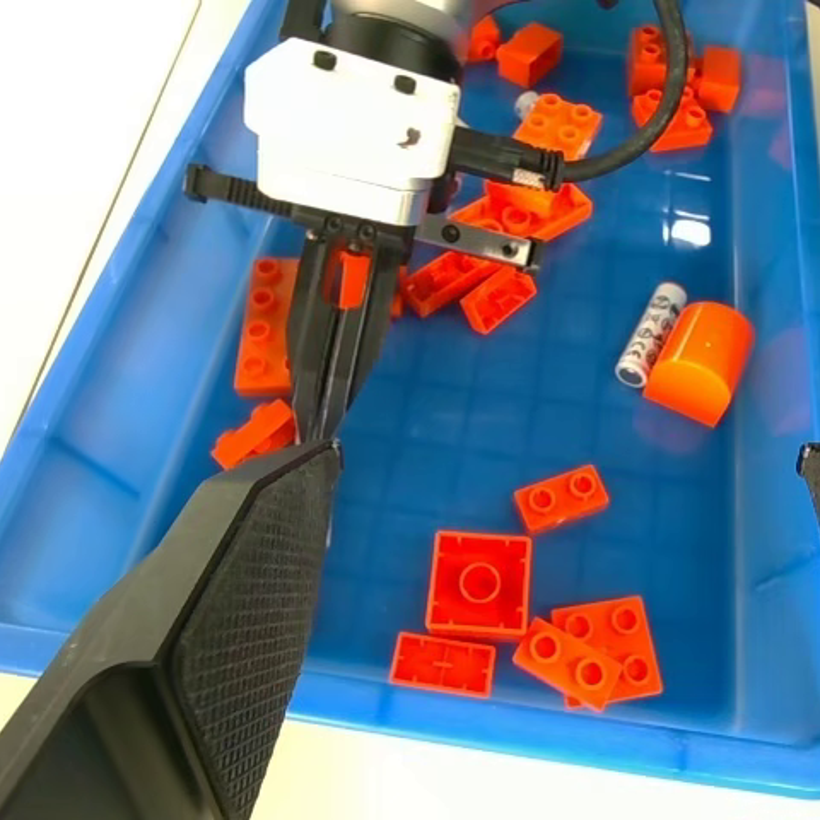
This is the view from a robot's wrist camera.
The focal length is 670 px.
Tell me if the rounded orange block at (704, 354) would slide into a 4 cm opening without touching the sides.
Yes.
